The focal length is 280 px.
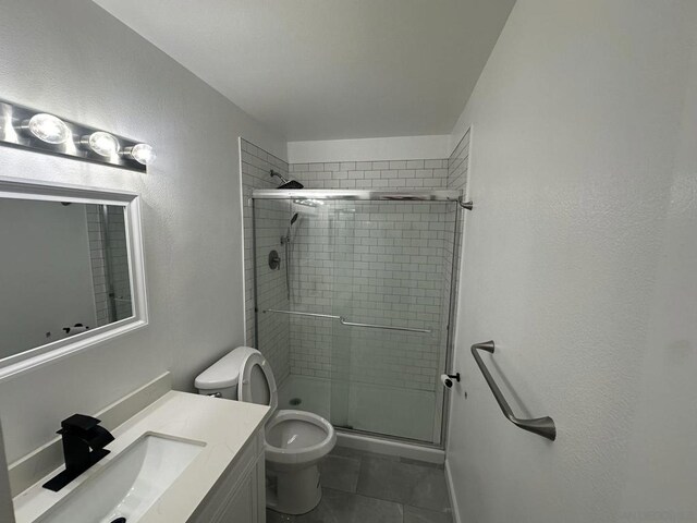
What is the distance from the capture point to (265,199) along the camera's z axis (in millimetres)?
2223

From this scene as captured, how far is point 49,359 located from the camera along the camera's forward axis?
0.93 meters

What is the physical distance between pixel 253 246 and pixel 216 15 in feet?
4.63

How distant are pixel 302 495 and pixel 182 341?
1.20 metres

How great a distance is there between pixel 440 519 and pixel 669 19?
7.63 feet

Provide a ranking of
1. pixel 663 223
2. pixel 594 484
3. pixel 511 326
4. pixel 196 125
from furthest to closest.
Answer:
pixel 196 125, pixel 511 326, pixel 594 484, pixel 663 223

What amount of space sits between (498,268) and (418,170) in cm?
172

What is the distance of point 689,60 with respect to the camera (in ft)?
1.21

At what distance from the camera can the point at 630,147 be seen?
1.55 ft

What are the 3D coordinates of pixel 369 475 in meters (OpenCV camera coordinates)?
(0.15, 1.55, 2.00)

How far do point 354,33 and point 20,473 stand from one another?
6.51ft

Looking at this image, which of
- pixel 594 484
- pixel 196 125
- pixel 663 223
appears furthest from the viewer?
pixel 196 125

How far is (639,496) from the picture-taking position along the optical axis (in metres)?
0.42

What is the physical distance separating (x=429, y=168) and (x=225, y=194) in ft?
5.82

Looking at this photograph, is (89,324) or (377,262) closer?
(89,324)

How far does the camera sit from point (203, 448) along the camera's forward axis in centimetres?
107

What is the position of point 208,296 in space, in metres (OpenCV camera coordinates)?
(-0.87, 0.22, 1.71)

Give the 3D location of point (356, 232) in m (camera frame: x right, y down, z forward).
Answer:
(0.07, -0.26, 2.47)

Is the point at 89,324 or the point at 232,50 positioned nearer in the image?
the point at 89,324

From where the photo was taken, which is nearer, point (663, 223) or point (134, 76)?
point (663, 223)

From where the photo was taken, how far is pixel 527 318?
0.83 meters

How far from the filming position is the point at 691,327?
14.1 inches

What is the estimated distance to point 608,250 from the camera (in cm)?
52
